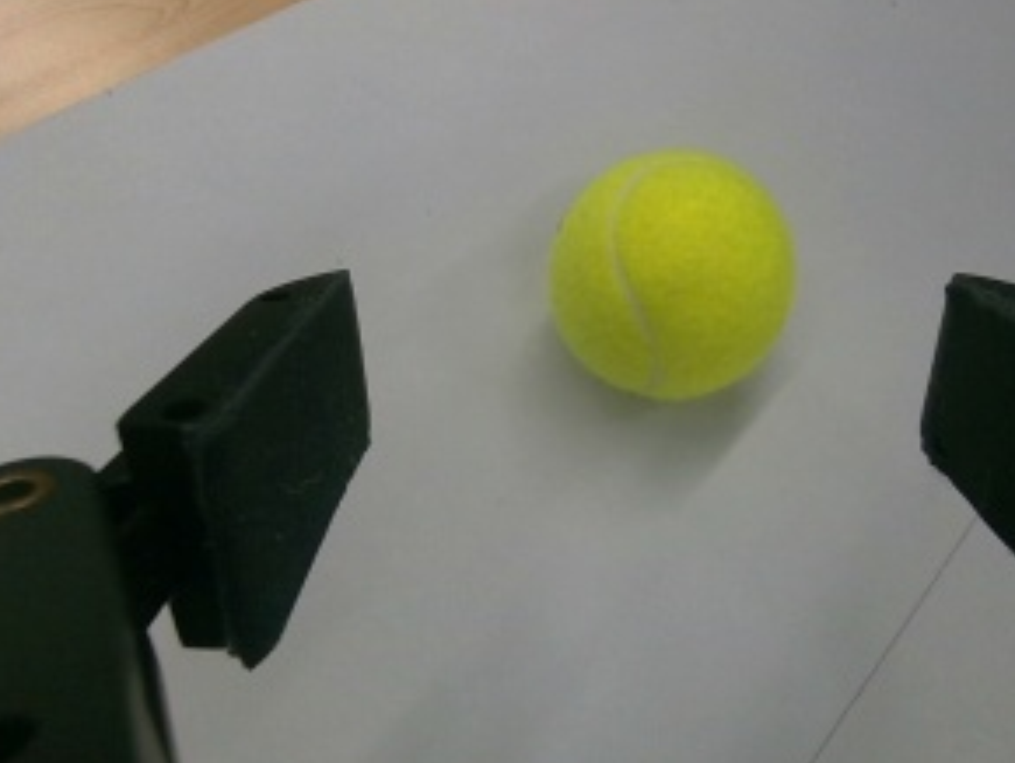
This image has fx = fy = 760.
Would the ball go between two walls 30 mm apart? -> No
Estimate the camera's range to the ball. I need it in mm. -> Around 178 mm
